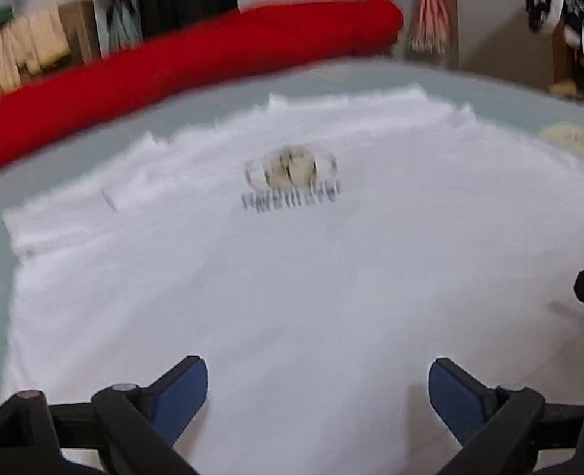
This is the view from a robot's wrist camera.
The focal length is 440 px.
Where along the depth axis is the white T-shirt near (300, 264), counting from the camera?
about 25.2 cm
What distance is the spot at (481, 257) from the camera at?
about 23.4 cm
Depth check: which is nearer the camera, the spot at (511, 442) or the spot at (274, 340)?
the spot at (511, 442)
